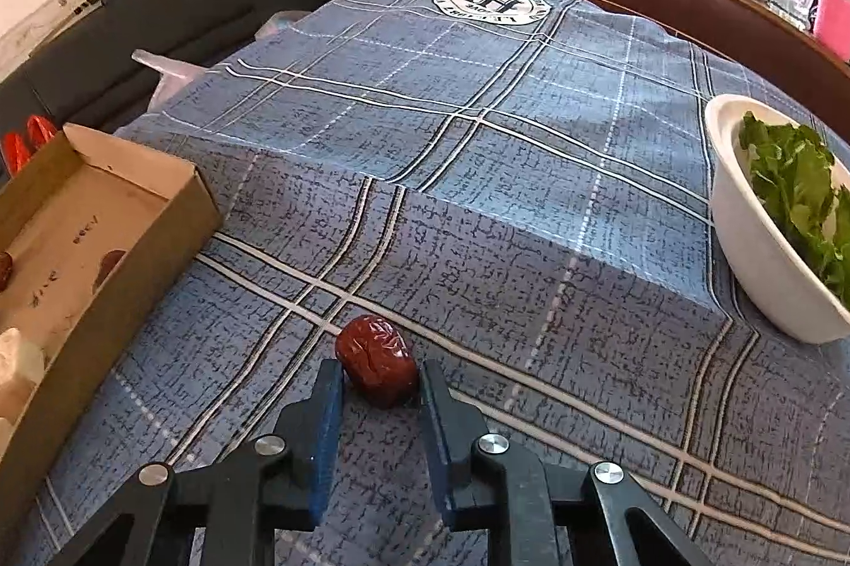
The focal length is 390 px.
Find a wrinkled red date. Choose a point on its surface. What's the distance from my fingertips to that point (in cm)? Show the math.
Where the fingertips would meet: at (379, 378), depth ≈ 12.9 cm
Wrinkled red date: at (378, 358), depth ≈ 11.7 cm
Ahead = object depth - fingertip depth = 11.7 - 12.9 = -1.2 cm
Right of the fingertips ≈ 0.0 cm
Down from the fingertips ≈ -1.0 cm
Distance = √(ahead² + right² + down²) = √((-1.2)² + 0.0² + (-1.0)²) = 1.6 cm
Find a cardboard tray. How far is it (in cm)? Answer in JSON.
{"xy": [127, 336], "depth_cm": 14.8}
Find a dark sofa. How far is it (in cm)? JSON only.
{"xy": [165, 21], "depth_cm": 75.3}
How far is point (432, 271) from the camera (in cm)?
15.2
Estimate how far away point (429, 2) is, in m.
0.333
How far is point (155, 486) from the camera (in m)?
0.060
